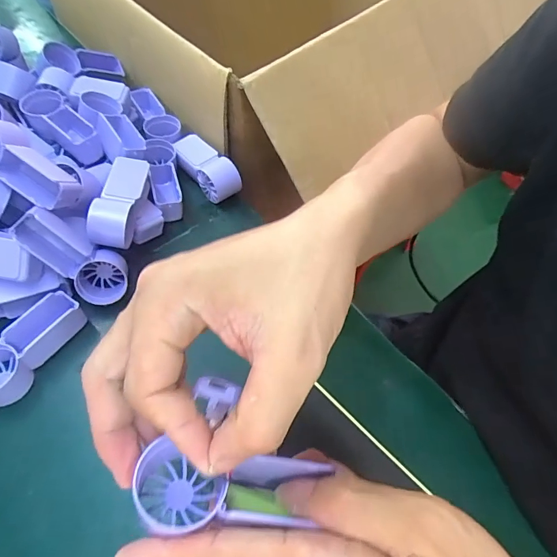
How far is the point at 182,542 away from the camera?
0.518 feet

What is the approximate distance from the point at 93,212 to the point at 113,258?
0.041 meters

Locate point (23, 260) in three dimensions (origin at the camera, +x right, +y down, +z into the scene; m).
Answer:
(-0.198, -0.014, 0.308)

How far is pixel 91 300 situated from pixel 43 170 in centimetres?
11.6

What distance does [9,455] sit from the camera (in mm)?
287

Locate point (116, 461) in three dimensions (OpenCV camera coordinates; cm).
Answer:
(-7.1, 8.0, 17.4)

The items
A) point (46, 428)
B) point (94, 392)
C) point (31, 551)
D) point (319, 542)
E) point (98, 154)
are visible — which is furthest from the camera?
point (98, 154)

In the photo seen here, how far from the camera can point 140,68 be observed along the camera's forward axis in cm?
48.4

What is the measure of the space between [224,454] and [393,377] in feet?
0.712

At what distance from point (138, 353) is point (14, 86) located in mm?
412

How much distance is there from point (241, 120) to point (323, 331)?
322 millimetres

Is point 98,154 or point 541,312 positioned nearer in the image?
point 541,312

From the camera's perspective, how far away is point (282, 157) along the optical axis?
0.401 metres

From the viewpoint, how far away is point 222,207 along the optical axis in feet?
1.394

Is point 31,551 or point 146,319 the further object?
point 31,551

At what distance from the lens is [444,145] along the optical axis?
0.318 m

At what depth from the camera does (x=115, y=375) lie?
17.5cm

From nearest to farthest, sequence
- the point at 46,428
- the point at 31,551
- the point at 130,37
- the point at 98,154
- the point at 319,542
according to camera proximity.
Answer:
the point at 319,542, the point at 31,551, the point at 46,428, the point at 98,154, the point at 130,37

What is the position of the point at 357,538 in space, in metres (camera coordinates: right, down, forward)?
(0.031, 0.102, 0.156)

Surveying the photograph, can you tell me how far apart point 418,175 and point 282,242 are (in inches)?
6.32

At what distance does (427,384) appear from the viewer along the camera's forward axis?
0.337 meters

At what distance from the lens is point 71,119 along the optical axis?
410mm
